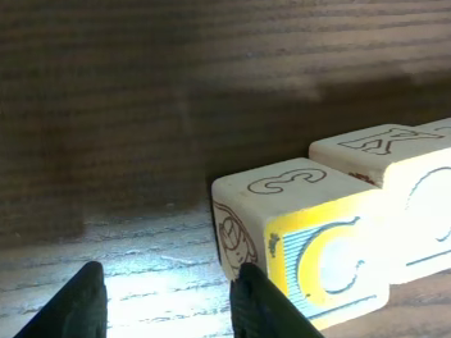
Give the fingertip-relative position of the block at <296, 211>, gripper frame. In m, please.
The block at <296, 211> is 0.028m to the right, 0.020m up and 0.002m forward.
